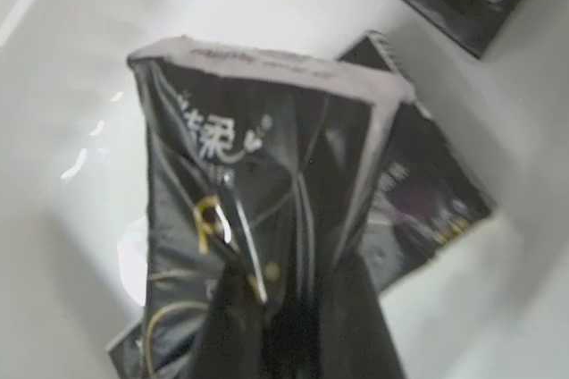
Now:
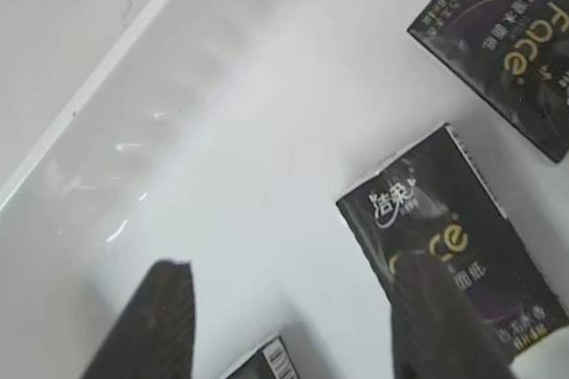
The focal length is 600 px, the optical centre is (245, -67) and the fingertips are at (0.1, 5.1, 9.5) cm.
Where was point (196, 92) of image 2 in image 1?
[138, 25]
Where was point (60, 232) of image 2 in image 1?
[10, 167]
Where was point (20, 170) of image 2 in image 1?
out of view
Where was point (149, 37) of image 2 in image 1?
out of view
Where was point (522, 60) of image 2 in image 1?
out of view
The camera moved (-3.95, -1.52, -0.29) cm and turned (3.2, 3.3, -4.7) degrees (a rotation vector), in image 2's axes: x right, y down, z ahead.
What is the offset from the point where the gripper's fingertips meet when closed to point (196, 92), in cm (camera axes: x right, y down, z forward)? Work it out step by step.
Same point in image 1: (138, 25)
Lens distortion: small
Corrected for the turn = (138, 25) rotated by (-3.2, -3.3, 4.7) degrees = (92, 50)
Disparity in x = 92 - 196 = -104 px
Pixels from centre = 92 - 245 = -153 px
Depth = (focal length · move right - pixels from centre · move ahead) / disparity = (600 · (-3.95) - (-153) · (-0.29)) / (-104) = (-2370 - 44.37) / (-104) = -2414.37 / (-104) = 23.2 cm
Right of the camera ≈ -1.9 cm
Down from the camera ≈ 5.7 cm
From the fingertips = (right, down, depth) - fingertips = (-1.9, 5.7, 23.2) - (0.1, 5.1, 9.5) = (-2.0, 0.6, 13.7) cm
Between the fingers? no
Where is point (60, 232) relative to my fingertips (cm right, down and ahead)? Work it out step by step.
Same point in image 1: (10, 167)
Lens distortion: small
Corrected for the turn = (10, 167) rotated by (-3.2, -3.3, 4.7) degrees = (-58, 190)
Disparity in x = -58 - 60 = -118 px
Pixels from centre = -58 - 245 = -303 px
Depth = (focal length · move right - pixels from centre · move ahead) / disparity = (600 · (-3.95) - (-303) · (-0.29)) / (-118) = (-2370 - 87.87) / (-118) = -2457.87 / (-118) = 20.8 cm
Right of the camera ≈ -6.5 cm
Down from the camera ≈ 9.7 cm
From the fingertips = (right, down, depth) - fingertips = (-6.5, 9.7, 20.8) - (0.1, 5.1, 9.5) = (-6.6, 4.6, 11.3) cm
Between the fingers? no
